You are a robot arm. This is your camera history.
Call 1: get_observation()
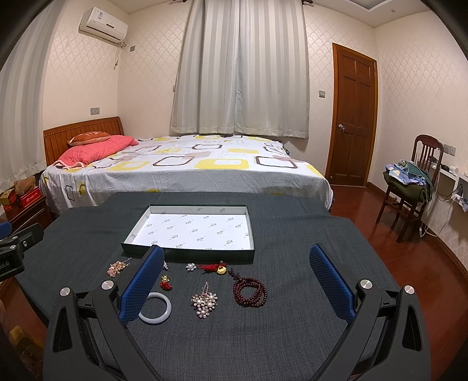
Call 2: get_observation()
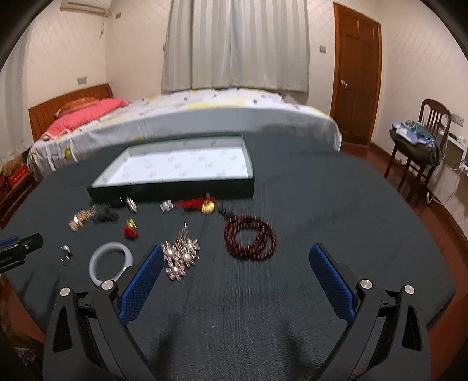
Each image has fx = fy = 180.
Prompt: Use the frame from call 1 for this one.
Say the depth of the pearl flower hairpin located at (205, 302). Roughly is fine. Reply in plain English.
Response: The distance from the camera to the pearl flower hairpin located at (205, 302) is 11 inches.

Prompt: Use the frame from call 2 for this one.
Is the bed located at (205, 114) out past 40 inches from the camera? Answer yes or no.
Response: no

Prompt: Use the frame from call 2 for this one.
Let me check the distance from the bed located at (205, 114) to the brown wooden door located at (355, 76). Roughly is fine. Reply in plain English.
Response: distance from the bed located at (205, 114) to the brown wooden door located at (355, 76) is roughly 88 inches

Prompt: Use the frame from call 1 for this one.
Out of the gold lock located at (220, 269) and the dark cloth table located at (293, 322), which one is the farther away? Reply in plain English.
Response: From the camera's viewpoint, the farther of the gold lock located at (220, 269) and the dark cloth table located at (293, 322) is the gold lock.

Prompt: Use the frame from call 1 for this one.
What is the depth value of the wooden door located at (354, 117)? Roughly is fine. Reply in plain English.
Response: Measured from the camera, the wooden door located at (354, 117) is 74 inches away.

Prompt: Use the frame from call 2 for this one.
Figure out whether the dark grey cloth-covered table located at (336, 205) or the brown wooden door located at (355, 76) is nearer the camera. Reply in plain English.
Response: Comparing how far the brown wooden door located at (355, 76) and the dark grey cloth-covered table located at (336, 205) are from the camera, the nearer is the dark grey cloth-covered table.

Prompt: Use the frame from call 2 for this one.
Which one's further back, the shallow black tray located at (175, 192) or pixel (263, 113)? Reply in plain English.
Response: Given the shallow black tray located at (175, 192) and pixel (263, 113), the farther one from the lens is pixel (263, 113).

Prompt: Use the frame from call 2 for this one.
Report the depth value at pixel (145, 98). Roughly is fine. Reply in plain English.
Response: The camera is separated from pixel (145, 98) by 70 inches.

